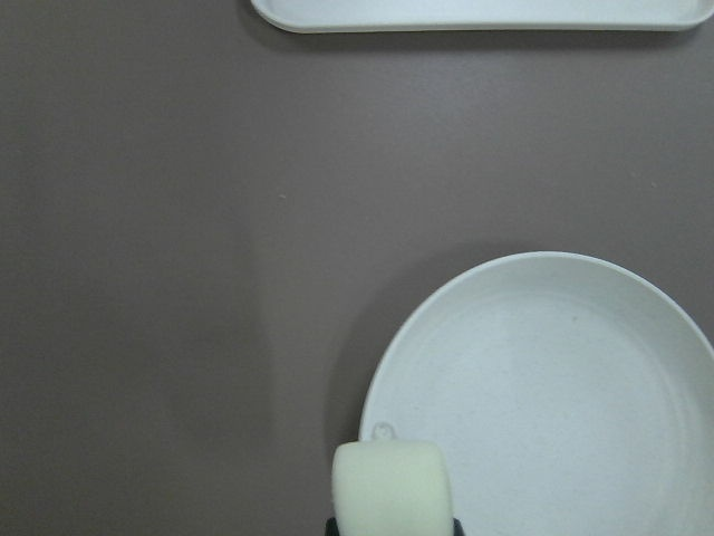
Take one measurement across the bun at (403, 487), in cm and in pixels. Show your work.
Actual size ≈ 2.9 cm
Edge pixels: (333, 487), (450, 487)
Apparent size = 450 - 333 = 117 px
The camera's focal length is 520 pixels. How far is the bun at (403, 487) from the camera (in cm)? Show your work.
Distance = focal length × actual size / apparent size = 520 × 2.9 / 117 = 12.9 cm
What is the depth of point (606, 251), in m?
0.301
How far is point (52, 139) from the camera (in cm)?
28.2
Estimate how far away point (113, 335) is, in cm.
26.7
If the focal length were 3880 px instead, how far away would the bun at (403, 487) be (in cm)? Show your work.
Distance = focal length × actual size / apparent size = 3880 × 2.9 / 117 = 96.2 cm
